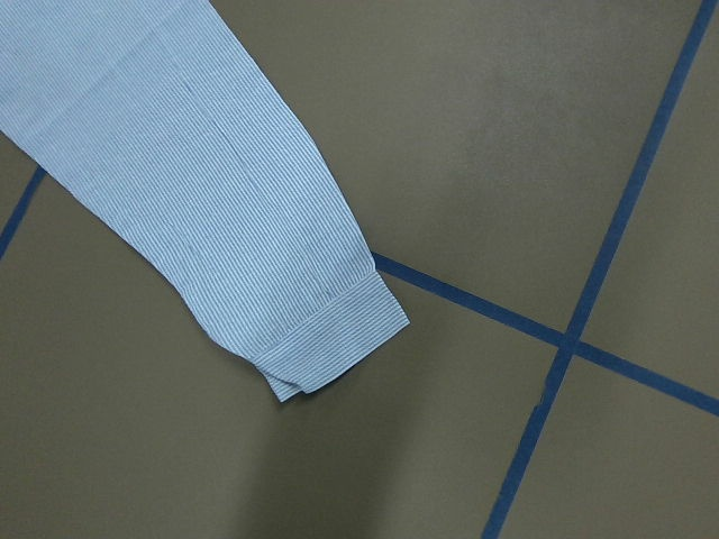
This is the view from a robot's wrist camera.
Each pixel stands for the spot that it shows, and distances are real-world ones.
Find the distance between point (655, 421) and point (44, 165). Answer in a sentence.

I get 47.0 cm.

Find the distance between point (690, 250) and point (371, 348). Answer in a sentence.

I get 22.4 cm.

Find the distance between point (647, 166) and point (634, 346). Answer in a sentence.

I get 12.3 cm.

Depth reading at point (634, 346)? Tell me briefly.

34.3 cm, roughly.

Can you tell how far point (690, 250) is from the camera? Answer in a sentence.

That's 34.7 cm.

